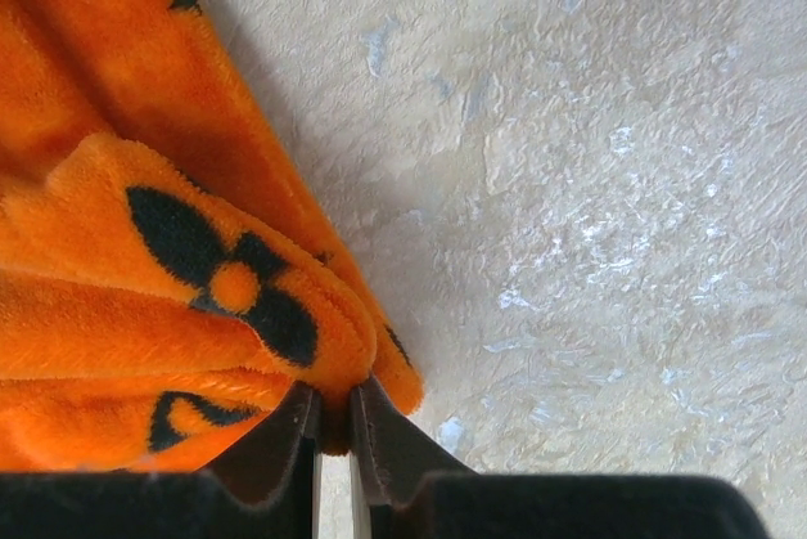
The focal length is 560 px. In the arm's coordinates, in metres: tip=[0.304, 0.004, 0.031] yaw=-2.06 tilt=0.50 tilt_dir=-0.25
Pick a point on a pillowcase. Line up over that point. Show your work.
Pillowcase: pixel (44, 297)
Going straight down, the gripper lands at: (346, 338)
Error right in the picture ≈ -0.078 m
Error up in the picture ≈ 0.019 m
Picture right, in the arm's axes = (cos(yaw), sin(yaw)) = (cos(-2.06), sin(-2.06)) = (-0.470, -0.883)
Picture up, in the arm's axes = (-sin(yaw), cos(yaw)) = (0.883, -0.470)
Move = error right × picture right + error up × picture up = -0.078 × (-0.470, -0.883) + 0.019 × (0.883, -0.470) = (0.053, 0.060) m
Goal = tip + move = (0.304, 0.004) + (0.053, 0.060) = (0.357, 0.064) m
Length of the move = √(0.053² + 0.060²) = 0.080 m
Lined up to begin with (within 0.02 m)? 0.080 ≥ 0.02, so no
